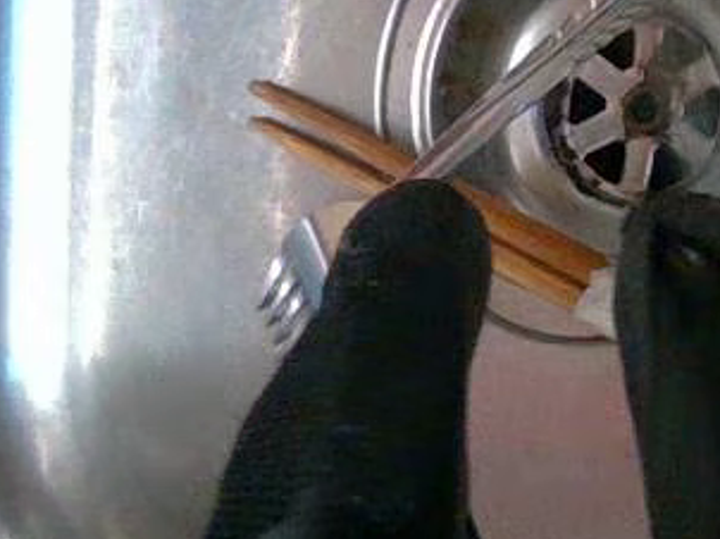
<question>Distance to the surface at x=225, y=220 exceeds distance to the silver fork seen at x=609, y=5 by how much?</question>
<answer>7.2 centimeters</answer>
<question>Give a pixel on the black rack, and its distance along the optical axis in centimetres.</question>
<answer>I can't tell, because I don't see any black rack.</answer>
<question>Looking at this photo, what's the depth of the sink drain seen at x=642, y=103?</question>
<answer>19.6 centimeters</answer>
